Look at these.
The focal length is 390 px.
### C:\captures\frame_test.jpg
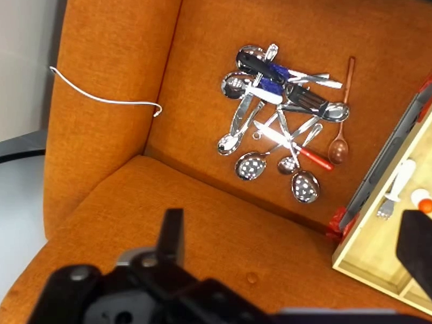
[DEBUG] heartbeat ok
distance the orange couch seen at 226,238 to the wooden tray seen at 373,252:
321 millimeters.
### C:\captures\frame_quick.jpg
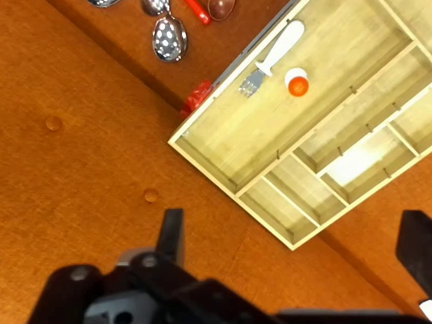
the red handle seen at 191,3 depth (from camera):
700 millimeters.
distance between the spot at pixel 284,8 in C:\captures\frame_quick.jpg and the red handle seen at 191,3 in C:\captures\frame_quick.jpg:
161 millimeters.
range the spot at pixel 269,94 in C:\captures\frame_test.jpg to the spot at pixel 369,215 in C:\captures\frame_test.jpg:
340 millimeters.
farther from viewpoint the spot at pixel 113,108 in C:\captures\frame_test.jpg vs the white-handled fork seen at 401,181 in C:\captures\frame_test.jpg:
The spot at pixel 113,108 in C:\captures\frame_test.jpg.
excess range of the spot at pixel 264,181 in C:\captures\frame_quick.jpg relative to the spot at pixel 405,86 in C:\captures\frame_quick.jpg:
111 millimeters.
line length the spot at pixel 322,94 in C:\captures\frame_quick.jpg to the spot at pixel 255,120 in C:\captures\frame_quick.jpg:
115 millimeters.
